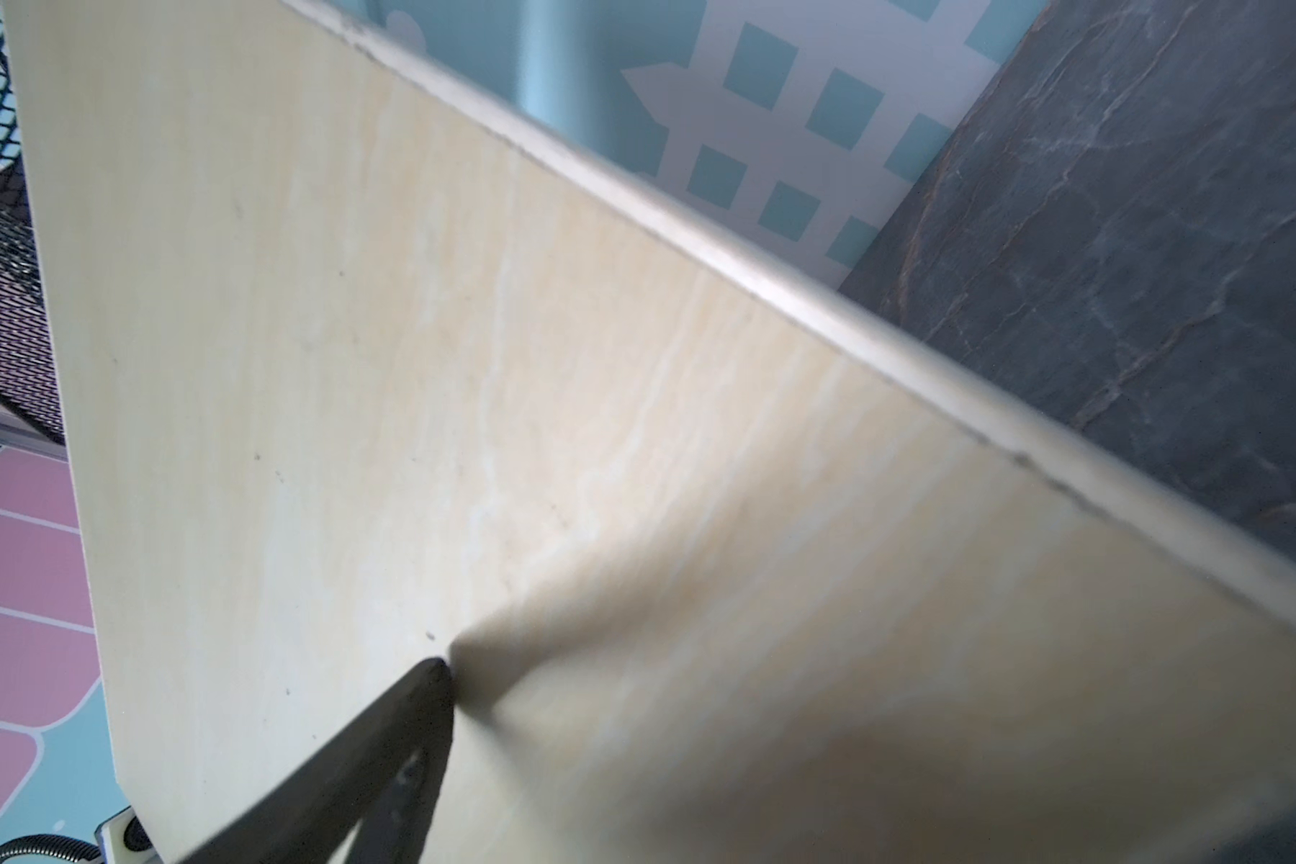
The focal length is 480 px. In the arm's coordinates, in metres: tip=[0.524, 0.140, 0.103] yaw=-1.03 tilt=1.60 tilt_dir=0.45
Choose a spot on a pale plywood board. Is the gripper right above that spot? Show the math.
Pale plywood board: at (684, 610)
Where the gripper would land: (683, 696)
Offset right in the picture ≈ 0.032 m
Offset up in the picture ≈ -0.016 m (measured parallel to the ground, though from here the point appears above the landing spot)
Picture right, in the arm's axes = (cos(yaw), sin(yaw)) = (cos(-1.03), sin(-1.03)) = (0.515, -0.857)
Picture up, in the arm's axes = (-sin(yaw), cos(yaw)) = (0.857, 0.515)
Move = offset right × picture right + offset up × picture up = 0.032 × (0.515, -0.857) + (-0.016) × (0.857, 0.515) = (0.003, -0.036) m
Target = tip + move = (0.524, 0.140) + (0.003, -0.036) = (0.527, 0.104) m
Length of the move = √(0.003² + (-0.036)²) = 0.036 m
Lined up (within 0.02 m)? 0.036 ≥ 0.02, so no
